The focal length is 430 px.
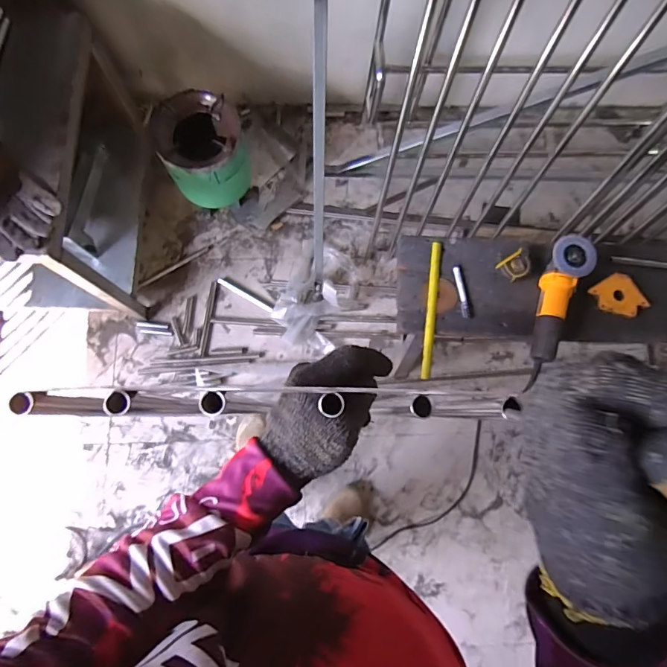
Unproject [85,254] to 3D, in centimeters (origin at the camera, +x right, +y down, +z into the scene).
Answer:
(-69.3, -22.0, 119.4)

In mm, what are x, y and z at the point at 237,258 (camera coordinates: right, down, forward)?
(-319, -248, 1412)

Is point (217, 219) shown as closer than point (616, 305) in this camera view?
No

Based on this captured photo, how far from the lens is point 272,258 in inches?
55.82

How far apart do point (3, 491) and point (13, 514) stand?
7.5 cm

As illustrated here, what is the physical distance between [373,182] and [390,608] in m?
1.342

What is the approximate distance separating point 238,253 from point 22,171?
63.1cm

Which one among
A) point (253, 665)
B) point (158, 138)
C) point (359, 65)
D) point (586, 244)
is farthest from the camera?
point (359, 65)

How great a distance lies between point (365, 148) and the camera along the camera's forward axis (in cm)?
150.5

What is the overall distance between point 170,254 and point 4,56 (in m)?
0.611

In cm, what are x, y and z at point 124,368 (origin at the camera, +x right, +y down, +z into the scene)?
(-63.9, 10.8, 130.4)

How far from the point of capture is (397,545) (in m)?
1.234

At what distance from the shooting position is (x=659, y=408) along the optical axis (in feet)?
0.514

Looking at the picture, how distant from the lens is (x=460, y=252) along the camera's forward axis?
103.0 cm

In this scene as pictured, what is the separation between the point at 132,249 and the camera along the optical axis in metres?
1.244

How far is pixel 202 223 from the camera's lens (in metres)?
1.413

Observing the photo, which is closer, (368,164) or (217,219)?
(368,164)

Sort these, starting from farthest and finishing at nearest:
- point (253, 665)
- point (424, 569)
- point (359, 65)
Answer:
point (359, 65), point (424, 569), point (253, 665)

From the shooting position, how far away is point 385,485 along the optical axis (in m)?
1.283

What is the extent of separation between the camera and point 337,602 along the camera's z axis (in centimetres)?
32.8

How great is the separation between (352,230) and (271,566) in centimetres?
119.9

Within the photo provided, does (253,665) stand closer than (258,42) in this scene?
Yes

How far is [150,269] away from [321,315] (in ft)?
1.856
